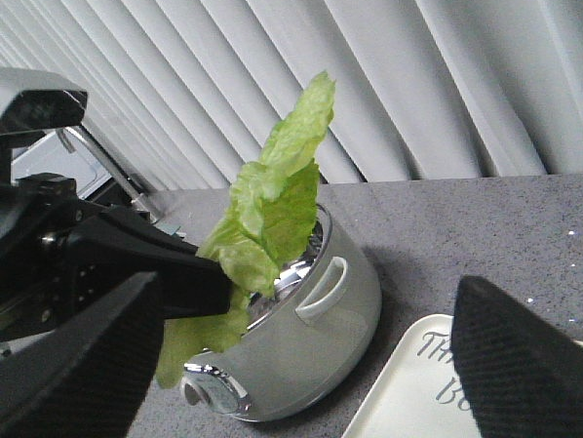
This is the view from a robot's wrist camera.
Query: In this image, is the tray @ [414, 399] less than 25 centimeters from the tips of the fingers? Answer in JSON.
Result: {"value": false}
